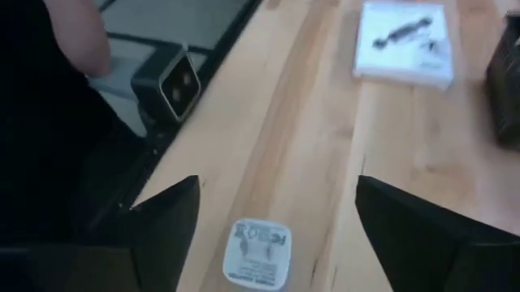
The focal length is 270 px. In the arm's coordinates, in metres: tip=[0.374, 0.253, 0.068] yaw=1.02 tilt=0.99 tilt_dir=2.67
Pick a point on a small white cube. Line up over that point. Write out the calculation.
Small white cube: at (256, 251)
Where the gripper would land: (286, 224)
Error right in the picture ≈ -0.016 m
Error up in the picture ≈ -0.014 m
Picture right, in the arm's axes = (cos(yaw), sin(yaw)) = (cos(1.02), sin(1.02)) = (0.523, 0.852)
Picture up, in the arm's axes = (-sin(yaw), cos(yaw)) = (-0.852, 0.523)
Move = error right · picture right + error up · picture up = -0.016 · (0.523, 0.852) + (-0.014) · (-0.852, 0.523) = (0.004, -0.021) m
Goal = tip + move = (0.374, 0.253) + (0.004, -0.021) = (0.378, 0.232) m
Length of the move = √(0.004² + (-0.021)²) = 0.021 m
Lined up already (within 0.02 m)? 0.021 ≥ 0.02, so no
